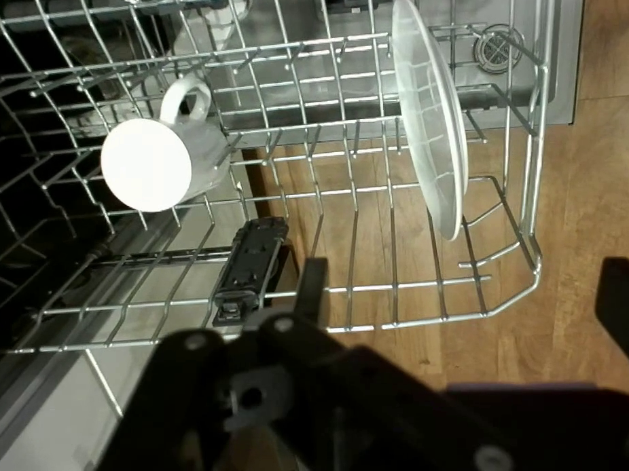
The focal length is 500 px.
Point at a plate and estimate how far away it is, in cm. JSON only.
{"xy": [427, 119], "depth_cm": 45.8}
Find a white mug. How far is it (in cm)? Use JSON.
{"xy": [145, 165], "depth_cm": 43.5}
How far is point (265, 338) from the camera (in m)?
0.111
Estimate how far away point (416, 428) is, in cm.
7.5
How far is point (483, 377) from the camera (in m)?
1.485
